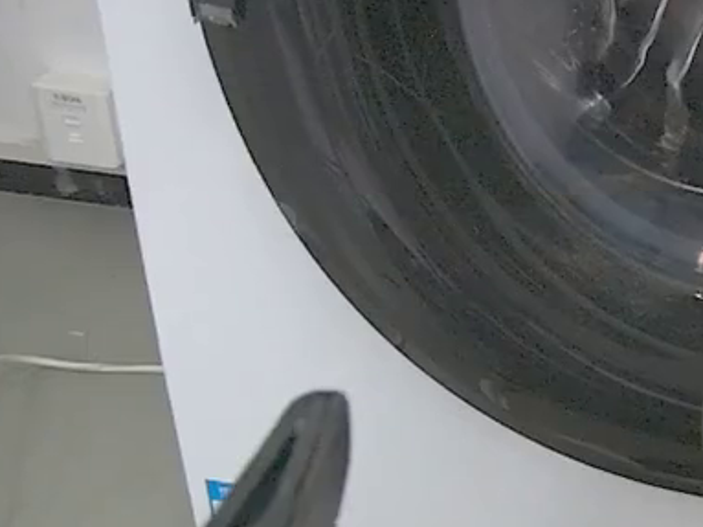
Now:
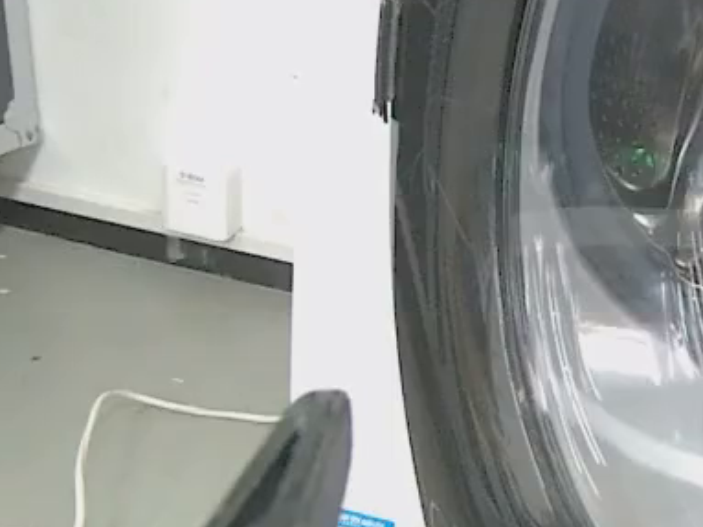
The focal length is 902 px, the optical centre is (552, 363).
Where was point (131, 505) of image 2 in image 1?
[27, 489]
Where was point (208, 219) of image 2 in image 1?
[93, 144]
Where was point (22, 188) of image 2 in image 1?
out of view
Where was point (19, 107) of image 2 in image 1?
out of view
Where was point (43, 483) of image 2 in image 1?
out of view
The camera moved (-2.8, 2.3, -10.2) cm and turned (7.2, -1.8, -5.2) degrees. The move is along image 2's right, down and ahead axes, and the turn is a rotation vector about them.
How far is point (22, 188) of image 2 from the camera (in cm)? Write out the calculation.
Match in image 1: out of view, so can't triangulate
Estimated depth ≈ 124.6 cm
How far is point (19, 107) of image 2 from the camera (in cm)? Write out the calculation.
Match in image 1: out of view, so can't triangulate
Estimated depth ≈ 115.3 cm
